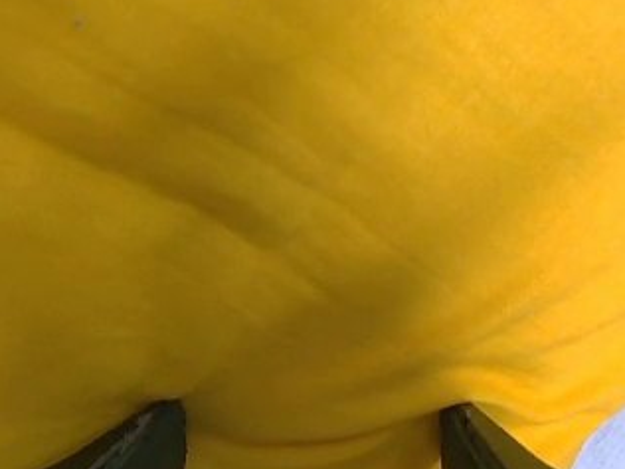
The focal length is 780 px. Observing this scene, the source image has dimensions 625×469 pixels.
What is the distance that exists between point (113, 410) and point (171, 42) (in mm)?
63

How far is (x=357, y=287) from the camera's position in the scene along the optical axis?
0.439ft

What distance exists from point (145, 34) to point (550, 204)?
2.93 inches

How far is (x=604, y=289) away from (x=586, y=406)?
1.25 inches

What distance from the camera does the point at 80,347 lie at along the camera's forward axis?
0.429 feet

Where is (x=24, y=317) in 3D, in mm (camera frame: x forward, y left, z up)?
(128, 47, -14)

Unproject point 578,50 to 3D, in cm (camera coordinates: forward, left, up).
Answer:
(13.5, -4.5, 3.1)

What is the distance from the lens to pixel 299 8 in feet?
0.40

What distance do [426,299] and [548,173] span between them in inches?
1.23

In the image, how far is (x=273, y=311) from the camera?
13.4cm

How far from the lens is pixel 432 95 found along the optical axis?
0.425 feet

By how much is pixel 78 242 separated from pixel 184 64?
0.03m

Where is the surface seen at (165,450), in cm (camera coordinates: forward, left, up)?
(13.0, 2.5, -3.7)

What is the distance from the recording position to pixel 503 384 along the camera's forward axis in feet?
0.49

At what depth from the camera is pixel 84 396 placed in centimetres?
13.3

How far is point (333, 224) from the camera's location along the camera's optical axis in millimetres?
131

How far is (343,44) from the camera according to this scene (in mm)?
125
